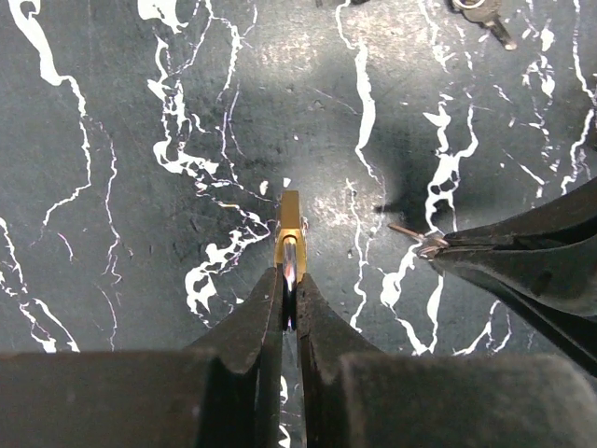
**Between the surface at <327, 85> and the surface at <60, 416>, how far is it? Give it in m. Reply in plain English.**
The vector from the surface at <60, 416> to the surface at <327, 85> has a length of 0.184 m.

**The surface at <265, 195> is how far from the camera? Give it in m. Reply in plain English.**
Relative to the camera, the surface at <265, 195> sits at a depth of 0.206 m.

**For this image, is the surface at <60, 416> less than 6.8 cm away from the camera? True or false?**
True.

